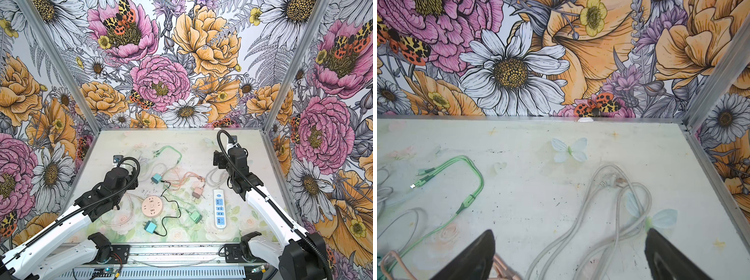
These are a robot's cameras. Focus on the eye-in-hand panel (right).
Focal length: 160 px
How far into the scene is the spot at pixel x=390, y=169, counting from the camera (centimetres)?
That's 42.7 cm.
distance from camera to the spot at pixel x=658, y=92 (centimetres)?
About 47.0 cm.
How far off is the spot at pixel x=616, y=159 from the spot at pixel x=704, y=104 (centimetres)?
Best guess: 31.3 cm.
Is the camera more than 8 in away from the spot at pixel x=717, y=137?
Yes
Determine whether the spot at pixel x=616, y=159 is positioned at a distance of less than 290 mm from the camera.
No
